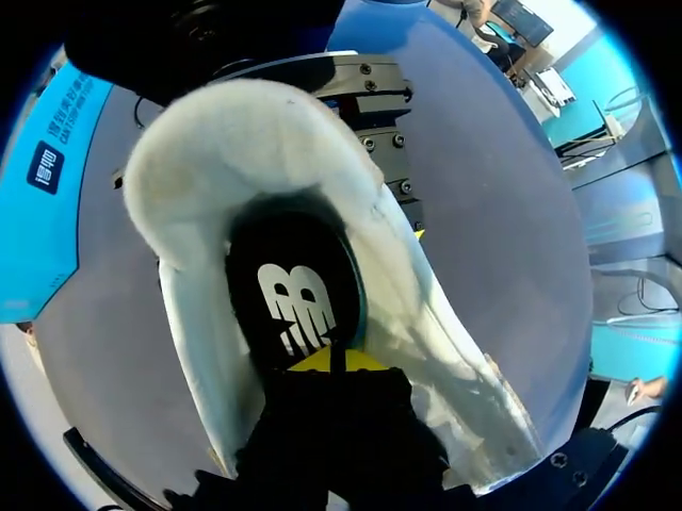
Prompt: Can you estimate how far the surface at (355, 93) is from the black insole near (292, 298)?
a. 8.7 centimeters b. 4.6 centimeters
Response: a

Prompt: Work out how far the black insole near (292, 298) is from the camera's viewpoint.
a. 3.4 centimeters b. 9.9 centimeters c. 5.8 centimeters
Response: b

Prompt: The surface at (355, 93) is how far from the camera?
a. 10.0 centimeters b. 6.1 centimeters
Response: b

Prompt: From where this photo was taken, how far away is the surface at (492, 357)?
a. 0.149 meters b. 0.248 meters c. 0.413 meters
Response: a

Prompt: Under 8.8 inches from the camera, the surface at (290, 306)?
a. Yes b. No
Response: a

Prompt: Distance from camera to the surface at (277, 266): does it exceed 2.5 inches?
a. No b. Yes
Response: b

